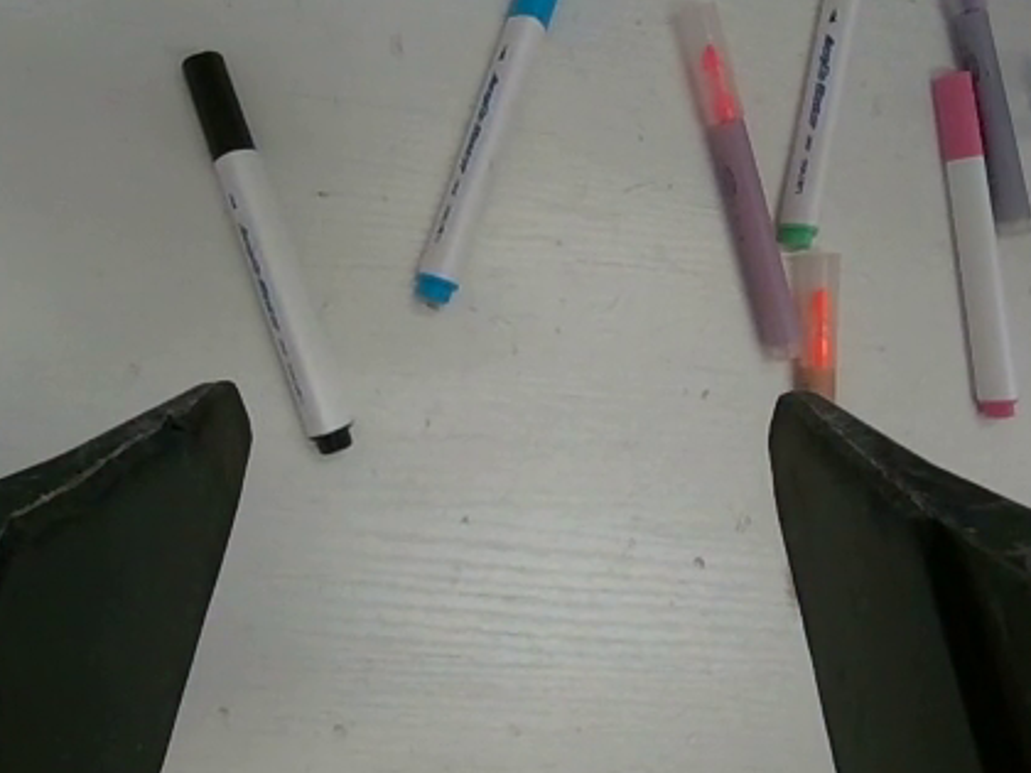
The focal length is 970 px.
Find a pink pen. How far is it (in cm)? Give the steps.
Pixel: (973, 229)
Edges: (951, 73), (997, 418)
Size in pixels = √((997 - 951)² + (418 - 73)²) = 348 px
Physical size ≈ 12.3 cm
Distance = focal length · physical size / size in pixels = 970 · 12.3 / 348 = 34.3 cm
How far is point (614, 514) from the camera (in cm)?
31.2
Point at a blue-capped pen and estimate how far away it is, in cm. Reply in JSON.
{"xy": [487, 121], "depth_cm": 29.7}
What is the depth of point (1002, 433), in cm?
34.5
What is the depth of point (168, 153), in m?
0.283
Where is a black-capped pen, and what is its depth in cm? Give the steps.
Pixel: (266, 251)
Edges: (201, 54), (336, 452)
Size in pixels = √((336 - 201)² + (452 - 54)²) = 420 px
Physical size ≈ 12.2 cm
Distance = focal length · physical size / size in pixels = 970 · 12.2 / 420 = 28.2 cm
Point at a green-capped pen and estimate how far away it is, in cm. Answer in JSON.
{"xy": [826, 72], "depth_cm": 32.3}
